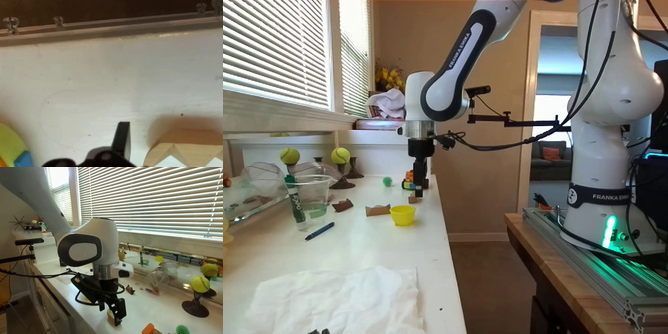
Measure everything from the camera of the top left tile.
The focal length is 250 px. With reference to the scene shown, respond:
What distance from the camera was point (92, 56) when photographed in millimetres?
180

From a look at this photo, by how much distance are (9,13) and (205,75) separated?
1080 mm

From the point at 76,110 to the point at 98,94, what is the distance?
2.2 cm

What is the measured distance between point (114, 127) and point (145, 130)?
0.080ft

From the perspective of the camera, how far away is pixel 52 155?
21.1 cm

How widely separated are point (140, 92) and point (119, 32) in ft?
0.148

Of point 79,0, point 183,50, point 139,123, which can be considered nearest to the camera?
point 183,50

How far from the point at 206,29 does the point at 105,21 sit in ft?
2.929

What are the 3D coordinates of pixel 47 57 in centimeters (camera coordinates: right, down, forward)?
(-4.4, -1.8, 18.6)

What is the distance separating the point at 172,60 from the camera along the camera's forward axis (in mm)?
169

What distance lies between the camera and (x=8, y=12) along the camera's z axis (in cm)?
110.3

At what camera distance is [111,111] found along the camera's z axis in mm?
189

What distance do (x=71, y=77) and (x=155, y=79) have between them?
6.0cm

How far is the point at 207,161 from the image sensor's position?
16.7 cm

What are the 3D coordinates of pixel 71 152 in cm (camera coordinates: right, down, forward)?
(-3.1, 5.5, 20.7)

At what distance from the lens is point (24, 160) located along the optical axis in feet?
0.627

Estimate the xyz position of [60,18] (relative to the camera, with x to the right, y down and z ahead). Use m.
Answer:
(-0.161, -0.208, 0.863)

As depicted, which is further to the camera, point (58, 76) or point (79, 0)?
point (79, 0)

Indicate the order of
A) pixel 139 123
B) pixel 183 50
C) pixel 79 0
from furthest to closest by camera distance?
pixel 79 0, pixel 139 123, pixel 183 50

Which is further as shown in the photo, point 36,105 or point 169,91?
point 36,105

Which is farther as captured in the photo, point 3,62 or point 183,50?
point 3,62

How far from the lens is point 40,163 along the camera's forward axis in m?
0.215

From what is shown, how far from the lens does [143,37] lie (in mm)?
169
